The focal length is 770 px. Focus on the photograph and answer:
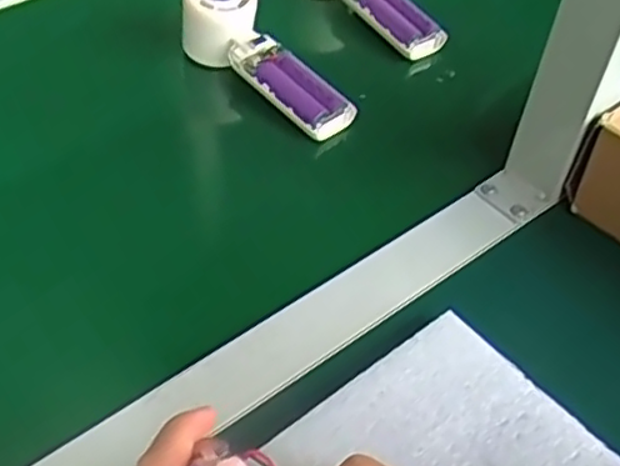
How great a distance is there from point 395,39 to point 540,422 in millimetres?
344

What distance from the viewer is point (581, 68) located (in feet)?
1.51

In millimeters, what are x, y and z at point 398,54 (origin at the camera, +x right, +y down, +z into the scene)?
(72, -147, 638)

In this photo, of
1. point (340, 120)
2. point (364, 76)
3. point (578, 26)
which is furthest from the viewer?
point (364, 76)

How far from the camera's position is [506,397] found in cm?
41.1

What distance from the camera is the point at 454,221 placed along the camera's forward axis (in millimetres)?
515

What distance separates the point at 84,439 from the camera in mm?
391

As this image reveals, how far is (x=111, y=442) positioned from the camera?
0.39 meters

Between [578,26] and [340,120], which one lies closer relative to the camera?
[578,26]

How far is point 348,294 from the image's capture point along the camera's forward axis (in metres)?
0.47

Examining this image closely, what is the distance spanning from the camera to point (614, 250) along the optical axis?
50.2 centimetres

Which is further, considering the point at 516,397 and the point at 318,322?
the point at 318,322

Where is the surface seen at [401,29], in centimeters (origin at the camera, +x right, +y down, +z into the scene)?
(7.4, -16.5, 62.9)

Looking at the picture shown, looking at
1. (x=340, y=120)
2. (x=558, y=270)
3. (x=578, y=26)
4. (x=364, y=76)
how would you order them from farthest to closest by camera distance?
1. (x=364, y=76)
2. (x=340, y=120)
3. (x=558, y=270)
4. (x=578, y=26)

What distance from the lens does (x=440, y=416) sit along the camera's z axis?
0.40 m

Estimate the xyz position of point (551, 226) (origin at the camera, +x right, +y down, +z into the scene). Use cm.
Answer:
(15.6, -0.4, 51.7)

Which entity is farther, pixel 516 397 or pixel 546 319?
pixel 546 319

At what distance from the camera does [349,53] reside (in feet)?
2.28

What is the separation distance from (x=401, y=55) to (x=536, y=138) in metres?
0.17

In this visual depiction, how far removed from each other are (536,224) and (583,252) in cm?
3.3

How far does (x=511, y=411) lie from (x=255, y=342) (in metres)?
0.14

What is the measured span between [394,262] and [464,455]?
0.452ft

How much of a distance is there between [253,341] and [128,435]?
0.09 m
